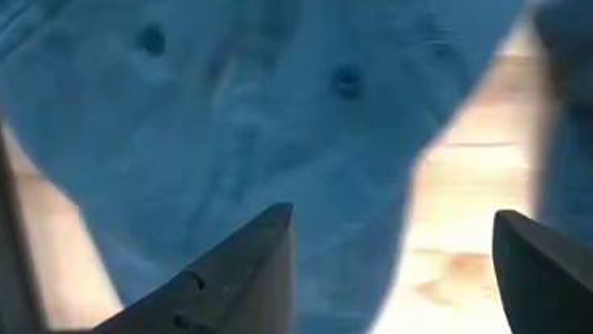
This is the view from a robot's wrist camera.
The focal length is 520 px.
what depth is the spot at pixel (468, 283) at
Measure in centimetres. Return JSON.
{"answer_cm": 27}
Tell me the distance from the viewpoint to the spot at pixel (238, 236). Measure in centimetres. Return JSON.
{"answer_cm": 9}
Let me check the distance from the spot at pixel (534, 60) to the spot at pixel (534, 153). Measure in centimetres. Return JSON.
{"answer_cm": 4}
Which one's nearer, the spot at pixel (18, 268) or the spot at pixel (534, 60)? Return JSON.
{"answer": "spot at pixel (534, 60)"}
